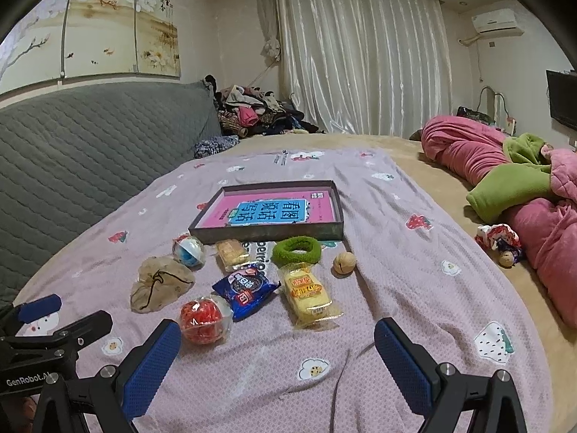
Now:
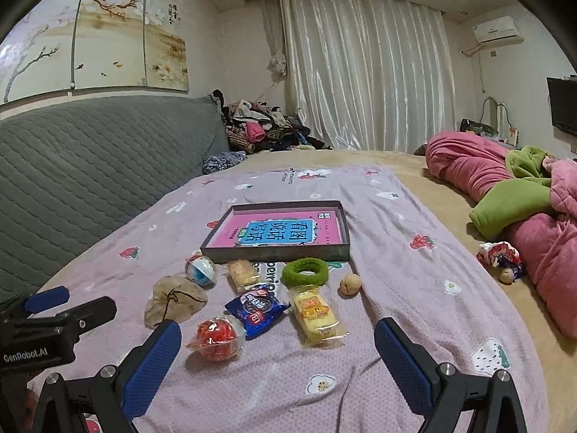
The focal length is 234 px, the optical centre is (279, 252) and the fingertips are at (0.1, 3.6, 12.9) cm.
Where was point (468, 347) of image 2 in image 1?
[471, 331]
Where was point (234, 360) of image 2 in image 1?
[221, 343]
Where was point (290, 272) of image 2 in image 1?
[281, 250]
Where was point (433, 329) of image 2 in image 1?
[434, 311]
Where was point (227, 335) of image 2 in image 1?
[211, 316]
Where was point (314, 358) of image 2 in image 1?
[306, 341]
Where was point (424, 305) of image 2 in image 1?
[423, 285]
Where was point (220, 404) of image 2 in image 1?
[205, 390]
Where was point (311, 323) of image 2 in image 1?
[303, 303]
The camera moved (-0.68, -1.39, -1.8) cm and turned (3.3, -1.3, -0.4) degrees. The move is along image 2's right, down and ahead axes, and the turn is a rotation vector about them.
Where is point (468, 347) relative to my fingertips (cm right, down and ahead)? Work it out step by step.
Same point in image 1: (471, 331)
Lens distortion: too large to triangulate
Depth by eye ~ 20.0 cm
Right of the camera ~ 23.7 cm
Down from the camera ~ 11.9 cm
From the fingertips = (right, down, depth) - fingertips = (23.7, 11.9, 20.0) - (0.1, 3.6, 12.9) = (23.6, 8.3, 7.1) cm
Between the fingers? no
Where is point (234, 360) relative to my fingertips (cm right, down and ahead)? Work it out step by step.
Same point in image 1: (221, 343)
Lens distortion: small
Corrected for the turn = (221, 343) rotated by (-3.3, 1.3, 0.4) degrees = (225, 358)
Shift in x = 225 - 234 = -9 px, too small to triangulate
Depth by eye ~ 25.3 cm
Right of the camera ~ -5.3 cm
Down from the camera ~ 12.7 cm
From the fingertips = (right, down, depth) - fingertips = (-5.3, 12.7, 25.3) - (0.1, 3.6, 12.9) = (-5.4, 9.1, 12.4) cm
Between the fingers? no
